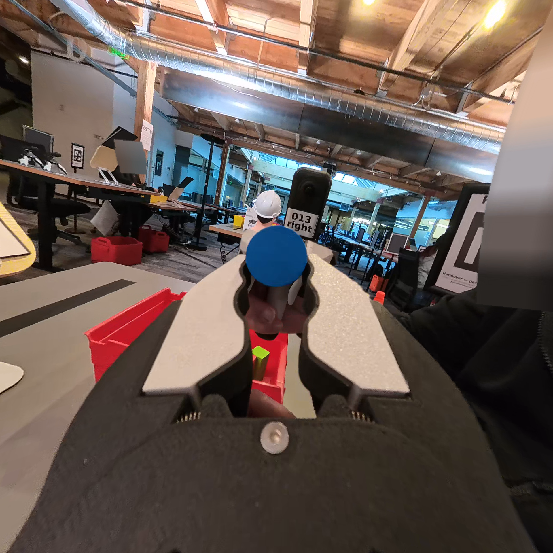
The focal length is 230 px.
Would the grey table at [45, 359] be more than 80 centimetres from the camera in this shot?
no
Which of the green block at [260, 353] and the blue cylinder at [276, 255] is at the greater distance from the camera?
the green block
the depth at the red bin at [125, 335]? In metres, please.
0.398 metres
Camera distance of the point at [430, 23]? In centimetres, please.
227.0 centimetres
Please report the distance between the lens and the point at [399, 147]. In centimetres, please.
393.2 centimetres
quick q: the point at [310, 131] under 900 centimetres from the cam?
yes
